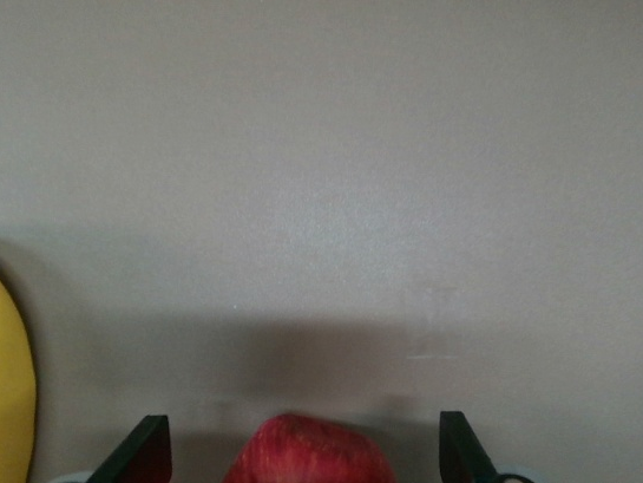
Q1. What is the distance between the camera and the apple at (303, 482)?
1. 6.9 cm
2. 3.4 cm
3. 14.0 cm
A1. 3. 14.0 cm

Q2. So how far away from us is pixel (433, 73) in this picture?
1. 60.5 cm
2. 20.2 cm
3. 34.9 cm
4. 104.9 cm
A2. 2. 20.2 cm

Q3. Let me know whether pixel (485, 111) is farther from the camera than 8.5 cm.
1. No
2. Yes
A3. 2. Yes

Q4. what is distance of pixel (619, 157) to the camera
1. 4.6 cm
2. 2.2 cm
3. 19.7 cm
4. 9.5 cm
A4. 3. 19.7 cm

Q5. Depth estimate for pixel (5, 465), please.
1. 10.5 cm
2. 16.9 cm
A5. 2. 16.9 cm

